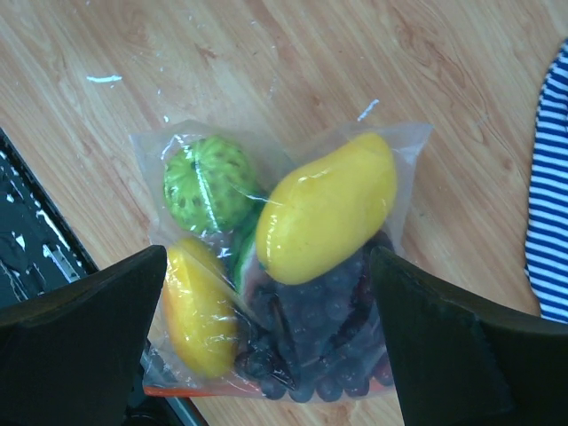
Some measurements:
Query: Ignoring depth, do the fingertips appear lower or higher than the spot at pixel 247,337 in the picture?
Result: Higher.
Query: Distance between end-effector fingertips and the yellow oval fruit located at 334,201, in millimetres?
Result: 79mm.
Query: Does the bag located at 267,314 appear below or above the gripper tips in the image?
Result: Below.
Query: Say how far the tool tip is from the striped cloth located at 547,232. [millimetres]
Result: 281mm.
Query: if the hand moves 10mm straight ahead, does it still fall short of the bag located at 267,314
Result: Yes.
